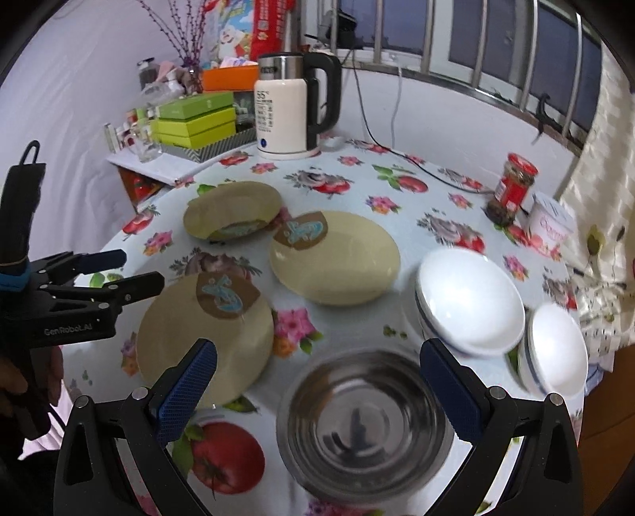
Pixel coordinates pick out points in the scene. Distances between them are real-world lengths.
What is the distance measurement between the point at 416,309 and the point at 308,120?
0.414m

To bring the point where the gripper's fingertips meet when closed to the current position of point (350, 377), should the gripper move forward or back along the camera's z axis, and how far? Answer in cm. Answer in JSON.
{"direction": "forward", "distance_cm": 5.5}

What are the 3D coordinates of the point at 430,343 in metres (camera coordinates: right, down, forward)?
(0.051, 0.033, 0.097)

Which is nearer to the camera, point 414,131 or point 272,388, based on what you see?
point 272,388

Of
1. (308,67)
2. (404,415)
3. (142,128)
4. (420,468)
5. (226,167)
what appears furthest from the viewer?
(142,128)

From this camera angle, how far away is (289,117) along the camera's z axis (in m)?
0.411

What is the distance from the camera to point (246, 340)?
0.214m

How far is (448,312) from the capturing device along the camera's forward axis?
220 millimetres

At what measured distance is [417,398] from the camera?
164 millimetres

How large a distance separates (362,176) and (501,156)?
0.429 metres

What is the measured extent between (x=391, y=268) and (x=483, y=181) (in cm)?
53.6

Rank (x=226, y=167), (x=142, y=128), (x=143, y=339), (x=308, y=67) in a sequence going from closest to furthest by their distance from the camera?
(x=143, y=339)
(x=308, y=67)
(x=226, y=167)
(x=142, y=128)

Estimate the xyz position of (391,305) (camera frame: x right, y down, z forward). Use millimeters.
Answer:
(79, 37, 250)

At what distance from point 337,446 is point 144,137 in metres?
0.869

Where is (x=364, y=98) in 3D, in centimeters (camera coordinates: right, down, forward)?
(13.8, -50.4, 57.8)

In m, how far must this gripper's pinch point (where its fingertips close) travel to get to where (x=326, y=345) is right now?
0.097

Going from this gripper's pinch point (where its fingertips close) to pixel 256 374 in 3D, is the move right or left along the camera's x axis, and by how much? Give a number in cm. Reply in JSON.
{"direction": "left", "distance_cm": 5.2}

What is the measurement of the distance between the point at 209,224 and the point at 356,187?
0.820 ft

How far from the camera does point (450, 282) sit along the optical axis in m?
0.211

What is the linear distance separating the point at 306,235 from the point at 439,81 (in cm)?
57.8

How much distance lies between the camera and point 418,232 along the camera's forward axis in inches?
13.02

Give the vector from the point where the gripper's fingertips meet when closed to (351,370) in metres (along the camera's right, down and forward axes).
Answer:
(0.026, 0.043, 0.052)

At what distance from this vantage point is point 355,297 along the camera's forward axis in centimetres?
23.6

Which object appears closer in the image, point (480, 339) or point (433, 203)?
point (480, 339)

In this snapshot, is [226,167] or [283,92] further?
[226,167]

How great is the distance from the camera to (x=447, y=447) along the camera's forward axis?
4.82 inches

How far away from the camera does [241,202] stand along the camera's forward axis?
1.165 feet
